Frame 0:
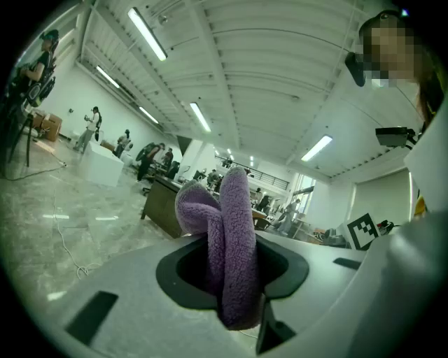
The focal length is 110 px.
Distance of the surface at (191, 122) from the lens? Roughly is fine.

3.9 m or so.

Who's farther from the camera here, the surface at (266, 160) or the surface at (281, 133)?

The more distant is the surface at (266, 160).

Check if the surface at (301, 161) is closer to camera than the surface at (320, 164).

No

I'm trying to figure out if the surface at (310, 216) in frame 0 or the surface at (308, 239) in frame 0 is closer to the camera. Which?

Should be the surface at (308, 239) in frame 0.

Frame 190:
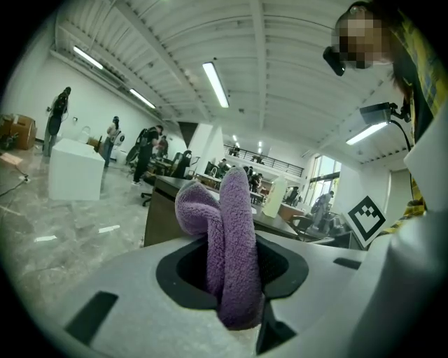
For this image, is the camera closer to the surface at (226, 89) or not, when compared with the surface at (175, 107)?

Yes

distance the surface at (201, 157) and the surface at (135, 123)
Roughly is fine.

Roughly 3.4 m.

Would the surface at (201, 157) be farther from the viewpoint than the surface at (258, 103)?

Yes

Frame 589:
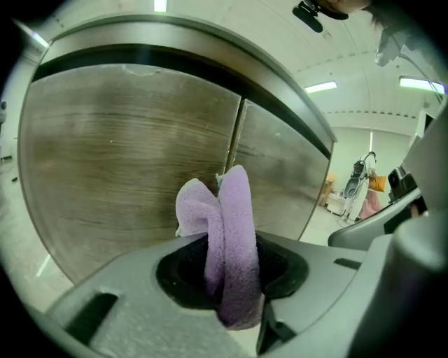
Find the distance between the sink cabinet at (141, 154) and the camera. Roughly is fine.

Roughly 0.1 m from the viewpoint.

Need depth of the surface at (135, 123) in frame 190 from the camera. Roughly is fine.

The camera is 3.4 m from the surface at (135, 123) in frame 190.

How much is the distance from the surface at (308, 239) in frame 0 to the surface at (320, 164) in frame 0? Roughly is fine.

~2.6 m

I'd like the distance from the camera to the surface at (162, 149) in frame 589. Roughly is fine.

I'd estimate 0.1 m.

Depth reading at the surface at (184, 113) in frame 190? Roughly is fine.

Depth: 4.0 m.

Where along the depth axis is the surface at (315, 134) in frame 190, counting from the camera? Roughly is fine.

I'd say 2.4 m.

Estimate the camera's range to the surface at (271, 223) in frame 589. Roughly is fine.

0.2 m.

